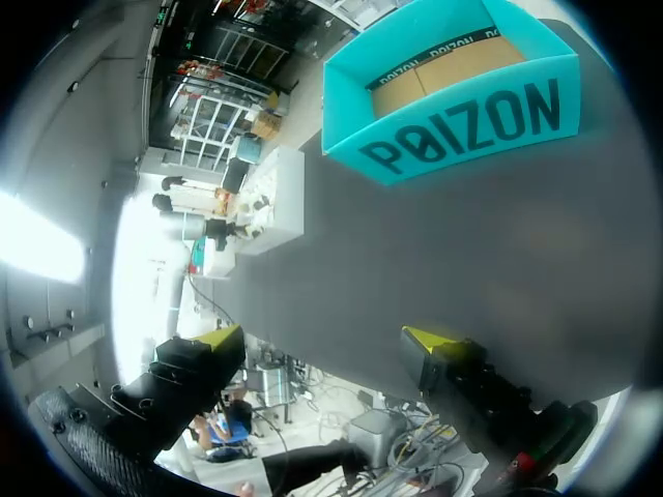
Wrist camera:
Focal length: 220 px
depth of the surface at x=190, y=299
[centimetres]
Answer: About 360.6 cm.
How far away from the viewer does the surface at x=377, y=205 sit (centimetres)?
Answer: About 42.6 cm.
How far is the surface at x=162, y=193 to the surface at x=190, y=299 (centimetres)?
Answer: About 236.9 cm.
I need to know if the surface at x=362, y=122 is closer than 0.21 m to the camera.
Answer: No.
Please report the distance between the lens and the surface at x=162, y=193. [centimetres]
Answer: About 365.5 cm.
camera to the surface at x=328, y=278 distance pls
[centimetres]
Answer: About 52.1 cm.
